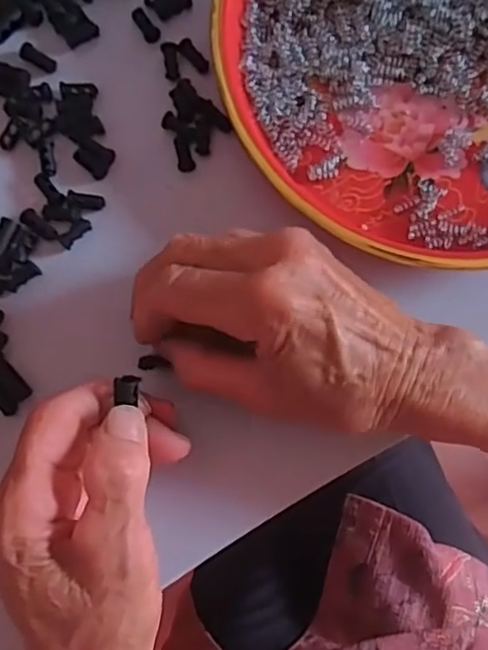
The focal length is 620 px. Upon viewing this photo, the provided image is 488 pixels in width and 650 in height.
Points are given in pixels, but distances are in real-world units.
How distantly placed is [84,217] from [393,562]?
0.938 feet

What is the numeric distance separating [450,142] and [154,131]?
5.68 inches

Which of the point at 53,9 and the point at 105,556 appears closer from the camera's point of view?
the point at 105,556

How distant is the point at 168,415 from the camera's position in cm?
27.4

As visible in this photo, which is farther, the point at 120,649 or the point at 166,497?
the point at 166,497

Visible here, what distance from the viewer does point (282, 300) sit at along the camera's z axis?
0.22 meters

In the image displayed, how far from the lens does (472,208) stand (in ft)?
0.98

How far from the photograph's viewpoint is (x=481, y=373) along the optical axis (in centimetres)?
24.5

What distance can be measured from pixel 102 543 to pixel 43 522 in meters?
0.02

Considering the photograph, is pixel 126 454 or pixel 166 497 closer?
pixel 126 454

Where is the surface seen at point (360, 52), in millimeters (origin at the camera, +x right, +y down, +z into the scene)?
(58, -132, 312)

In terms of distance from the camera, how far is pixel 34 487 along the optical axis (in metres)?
0.23

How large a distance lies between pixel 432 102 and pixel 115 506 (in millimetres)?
239

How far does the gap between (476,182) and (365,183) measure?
0.06 m

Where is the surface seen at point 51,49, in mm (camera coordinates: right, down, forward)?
(-91, -132, 334)

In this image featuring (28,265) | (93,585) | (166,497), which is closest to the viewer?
(93,585)

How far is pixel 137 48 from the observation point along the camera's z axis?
1.087ft

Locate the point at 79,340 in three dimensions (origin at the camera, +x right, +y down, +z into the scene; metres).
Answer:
(-0.076, 0.009, 0.310)

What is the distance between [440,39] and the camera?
0.31m

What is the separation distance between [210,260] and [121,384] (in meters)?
0.06

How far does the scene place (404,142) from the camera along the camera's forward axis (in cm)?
31.0

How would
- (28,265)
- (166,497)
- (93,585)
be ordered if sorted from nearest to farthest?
1. (93,585)
2. (166,497)
3. (28,265)

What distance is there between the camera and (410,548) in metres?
0.40
